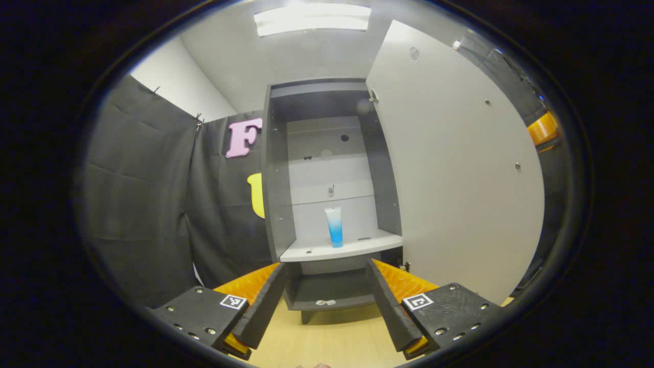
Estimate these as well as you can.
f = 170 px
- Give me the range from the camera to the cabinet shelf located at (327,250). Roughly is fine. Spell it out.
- Forty-eight centimetres
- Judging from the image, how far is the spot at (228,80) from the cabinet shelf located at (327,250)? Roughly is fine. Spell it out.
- Two hundred seventy-three centimetres
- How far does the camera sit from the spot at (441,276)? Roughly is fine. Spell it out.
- Twenty-four centimetres
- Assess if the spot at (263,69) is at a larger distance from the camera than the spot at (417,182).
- Yes
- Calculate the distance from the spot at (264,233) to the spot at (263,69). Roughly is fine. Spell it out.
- Two hundred thirty-three centimetres
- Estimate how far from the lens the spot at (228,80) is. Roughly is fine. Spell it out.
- One hundred sixty centimetres
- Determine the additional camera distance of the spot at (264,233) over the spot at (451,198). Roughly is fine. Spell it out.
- Seventy-one centimetres
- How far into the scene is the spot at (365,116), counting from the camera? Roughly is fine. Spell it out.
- Sixty-six centimetres
